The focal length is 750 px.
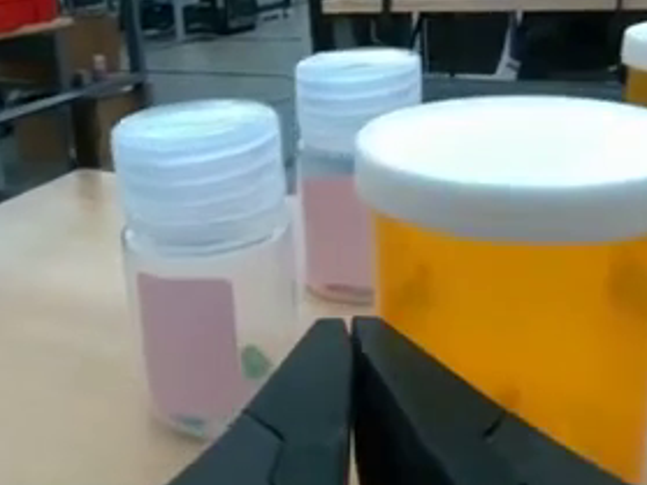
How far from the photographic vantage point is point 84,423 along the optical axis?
0.156 meters

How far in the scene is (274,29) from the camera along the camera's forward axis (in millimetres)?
6433

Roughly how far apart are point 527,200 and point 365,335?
27 millimetres

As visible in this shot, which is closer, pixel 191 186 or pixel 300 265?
pixel 191 186

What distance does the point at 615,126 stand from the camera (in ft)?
0.362

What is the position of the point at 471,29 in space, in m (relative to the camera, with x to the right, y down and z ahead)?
(0.607, -0.882, 3.120)

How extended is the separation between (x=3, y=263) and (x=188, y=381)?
0.116m

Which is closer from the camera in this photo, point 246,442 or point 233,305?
point 246,442

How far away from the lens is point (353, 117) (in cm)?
17.9

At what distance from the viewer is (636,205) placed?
0.309 feet

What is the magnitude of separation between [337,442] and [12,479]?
0.097m

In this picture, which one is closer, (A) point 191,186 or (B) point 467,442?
(B) point 467,442

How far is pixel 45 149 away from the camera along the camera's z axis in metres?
3.584

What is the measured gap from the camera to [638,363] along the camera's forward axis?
0.108 meters

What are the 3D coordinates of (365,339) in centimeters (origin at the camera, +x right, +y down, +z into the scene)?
(0.5, 1.2, 9.7)

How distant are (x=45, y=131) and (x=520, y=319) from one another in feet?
12.336

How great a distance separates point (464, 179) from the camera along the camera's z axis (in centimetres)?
9.7

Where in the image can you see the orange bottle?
(455,353)
